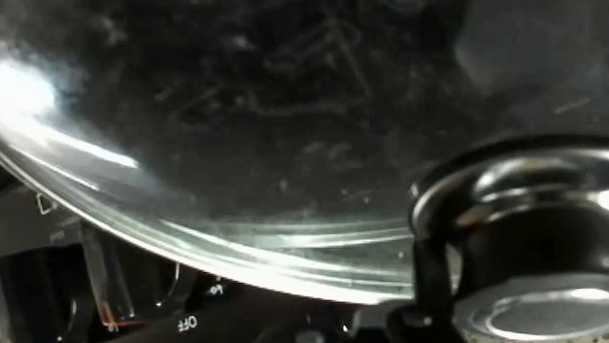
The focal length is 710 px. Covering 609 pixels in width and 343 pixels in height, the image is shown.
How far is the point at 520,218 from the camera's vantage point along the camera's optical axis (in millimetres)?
144

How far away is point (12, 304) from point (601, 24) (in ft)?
1.029

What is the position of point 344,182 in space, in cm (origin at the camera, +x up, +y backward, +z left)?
(-0.3, -16.8, -1.0)

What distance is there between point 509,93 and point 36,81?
0.096 m

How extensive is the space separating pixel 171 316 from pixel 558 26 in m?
0.246

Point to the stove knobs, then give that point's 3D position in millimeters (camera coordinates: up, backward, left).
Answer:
(40, 303), at (-63, -359, 123)

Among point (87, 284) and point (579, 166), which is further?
point (87, 284)

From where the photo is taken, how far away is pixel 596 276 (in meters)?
0.131

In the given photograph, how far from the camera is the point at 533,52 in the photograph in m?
0.130

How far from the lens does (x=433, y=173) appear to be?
16.0 centimetres

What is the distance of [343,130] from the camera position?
0.155m

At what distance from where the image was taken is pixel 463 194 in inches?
6.04

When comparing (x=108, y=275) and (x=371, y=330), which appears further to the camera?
(x=108, y=275)

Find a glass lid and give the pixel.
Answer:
(250, 107)

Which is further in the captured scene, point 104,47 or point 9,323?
point 9,323

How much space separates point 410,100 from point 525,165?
0.028 meters

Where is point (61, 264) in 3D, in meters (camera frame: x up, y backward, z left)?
(-0.045, -0.361, 0.114)

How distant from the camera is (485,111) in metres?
0.144

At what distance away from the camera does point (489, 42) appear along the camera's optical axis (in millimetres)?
130
